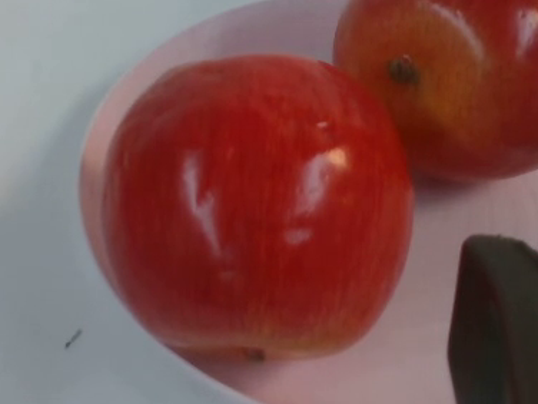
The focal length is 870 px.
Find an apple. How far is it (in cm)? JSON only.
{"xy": [259, 191], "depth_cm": 19.1}
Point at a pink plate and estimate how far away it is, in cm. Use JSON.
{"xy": [382, 386], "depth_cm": 23.7}
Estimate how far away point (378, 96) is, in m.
0.252
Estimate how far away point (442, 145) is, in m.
0.248
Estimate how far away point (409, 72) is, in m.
0.243
